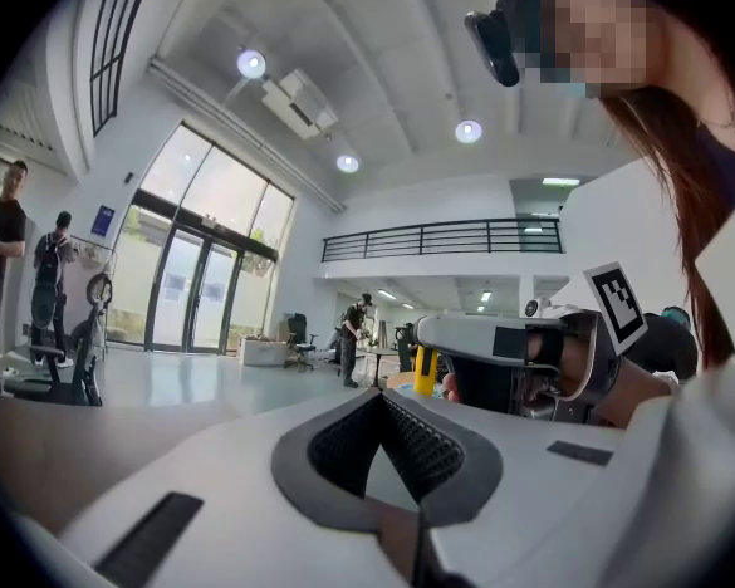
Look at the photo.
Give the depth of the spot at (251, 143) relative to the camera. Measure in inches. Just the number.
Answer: 119.5
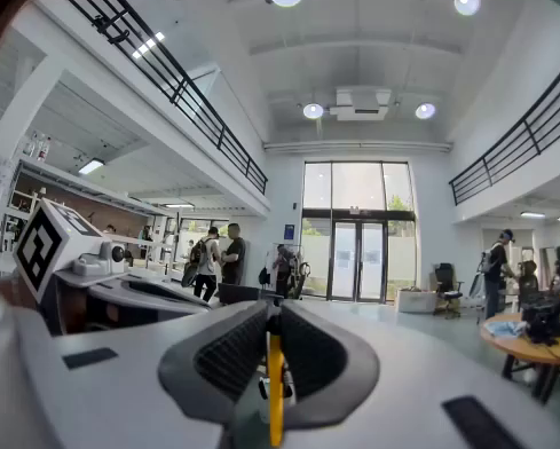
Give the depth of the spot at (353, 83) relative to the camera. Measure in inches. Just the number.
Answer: 133.2
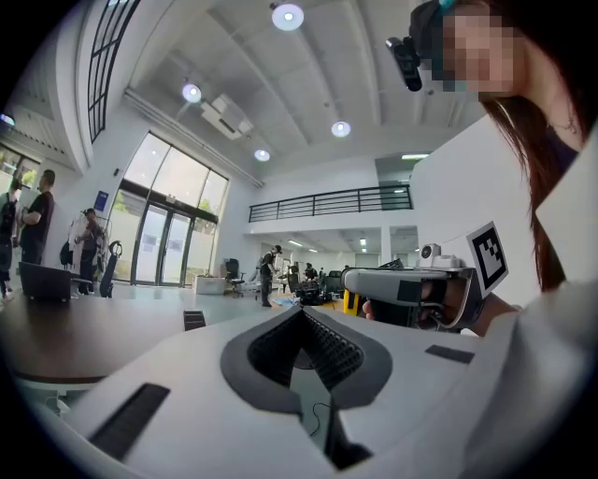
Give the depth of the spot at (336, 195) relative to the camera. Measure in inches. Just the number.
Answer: 162.8
